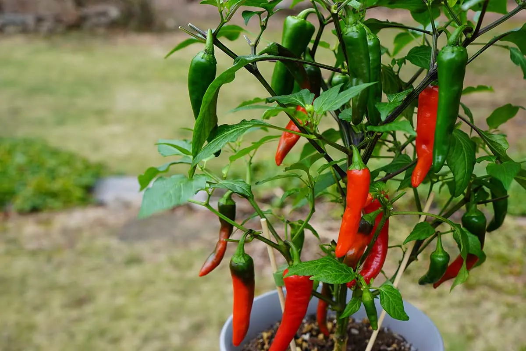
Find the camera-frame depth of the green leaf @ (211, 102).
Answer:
58.1 centimetres
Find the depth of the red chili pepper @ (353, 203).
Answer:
62.2 centimetres
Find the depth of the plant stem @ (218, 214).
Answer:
69.0 centimetres
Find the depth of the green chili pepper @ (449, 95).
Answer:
57.8 centimetres
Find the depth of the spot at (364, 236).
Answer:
66.8 centimetres
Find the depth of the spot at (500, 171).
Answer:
60.5 centimetres
